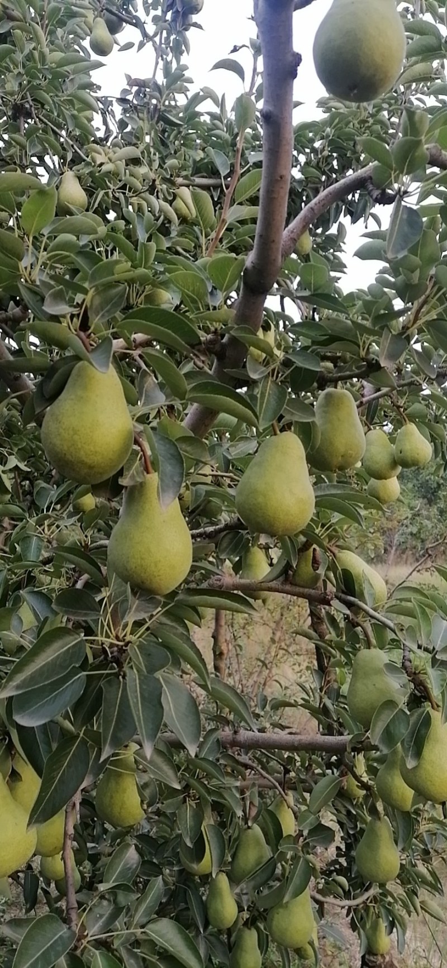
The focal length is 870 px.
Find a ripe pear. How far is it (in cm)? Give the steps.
Location: (88, 426)
Opposite edges: (81, 483), (94, 367)
Apparent size = sqrt((94 - 81)^2 + (483 - 367)^2) = 117 px
True size ≈ 9.0 cm
Distance from the camera = focal length * true size / apparent size = 870 * 9.0 / 117 = 66.9 cm
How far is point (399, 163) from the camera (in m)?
0.709
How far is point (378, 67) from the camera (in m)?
0.669
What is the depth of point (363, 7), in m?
0.664
